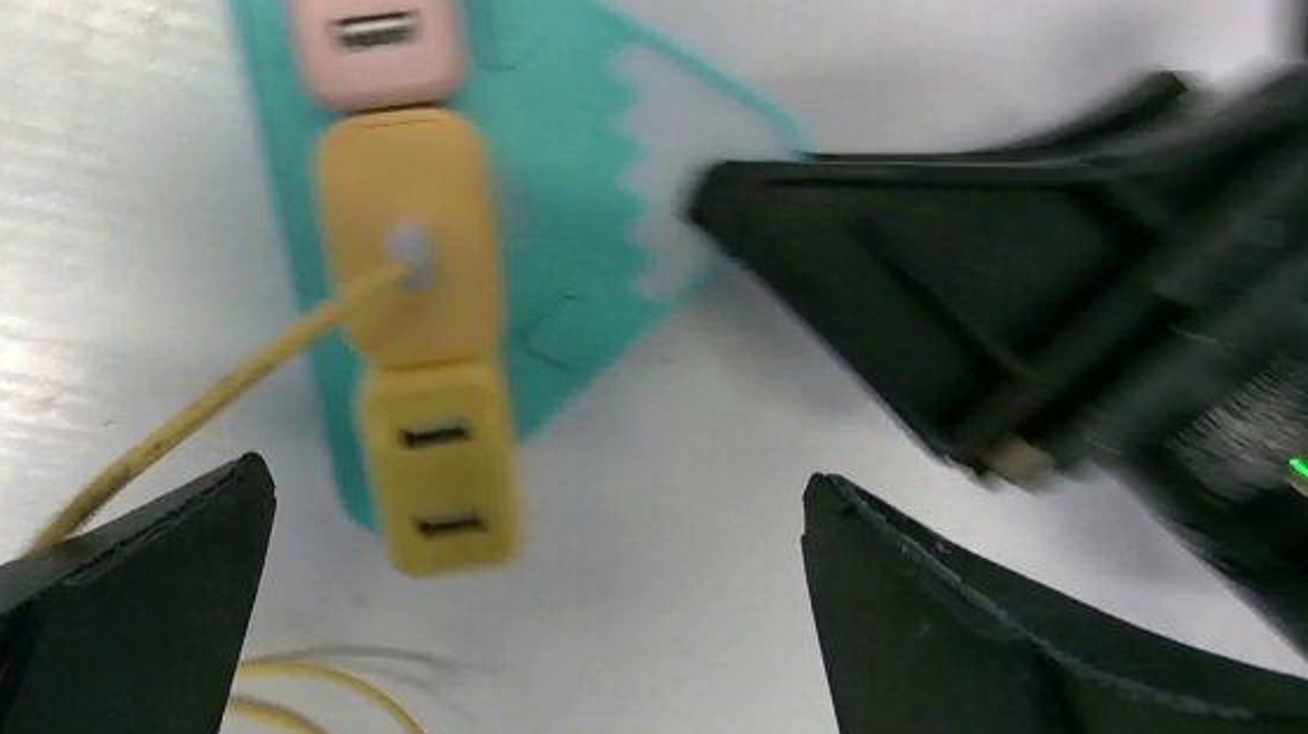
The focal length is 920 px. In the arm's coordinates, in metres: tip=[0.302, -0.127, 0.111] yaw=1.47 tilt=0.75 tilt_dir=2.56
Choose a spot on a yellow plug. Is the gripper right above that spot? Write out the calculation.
Yellow plug: pixel (432, 425)
Going straight down, the gripper lands at: (485, 441)
Offset right in the image ≈ -0.010 m
Offset up in the image ≈ 0.004 m
Image right, in the arm's axes = (cos(yaw), sin(yaw)) = (cos(1.47), sin(1.47)) = (0.101, 0.995)
Image up, in the arm's axes = (-sin(yaw), cos(yaw)) = (-0.995, 0.101)
Move = offset right · image right + offset up · image up = -0.010 · (0.101, 0.995) + 0.004 · (-0.995, 0.101) = (-0.005, -0.010) m
Goal = tip + move = (0.302, -0.127) + (-0.005, -0.010) = (0.297, -0.137) m
Length of the move = √((-0.005)² + (-0.010)²) = 0.011 m
Lined up (within 0.02 m)? 0.011 < 0.02, so yes
